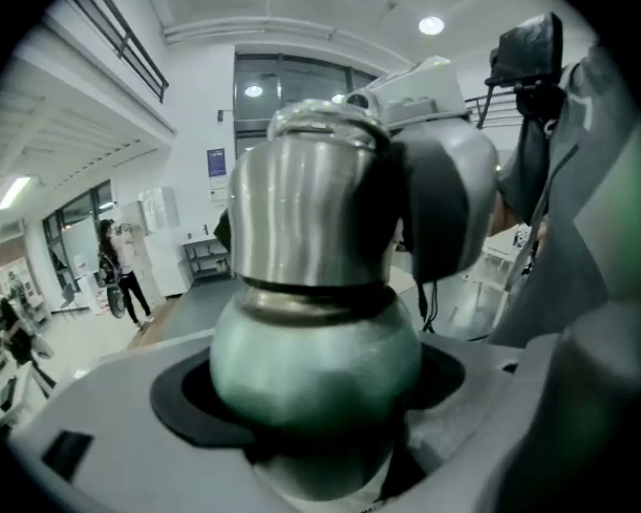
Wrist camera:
**Could you estimate how far pixel (x=216, y=133) is from the camera in feet?**
The depth is 6.4 ft.

**Please determine how far apart pixel (x=215, y=149) and pixel (x=177, y=300) are. [feet]**
Best guess: 8.3 ft.

**What's the distance to pixel (x=177, y=300) from the camera position in feet?**
Depth: 6.1 ft.

**Quick one: depth of pixel (x=182, y=307) in feet?**
5.6 ft.

**I want to know how far pixel (x=201, y=252) is from the camera. [feet]**
7.7 ft.

**What's the as-the-crow-flies distance from pixel (x=201, y=252) to pixel (x=188, y=173) in feet?**
approx 4.5 ft

**Straight-line distance, pixel (x=182, y=307) to pixel (x=216, y=256) in feet?**
~3.4 ft

**How far away does pixel (x=188, y=173) sit from the point where this was shot in feet?**
Close to 6.5 ft.

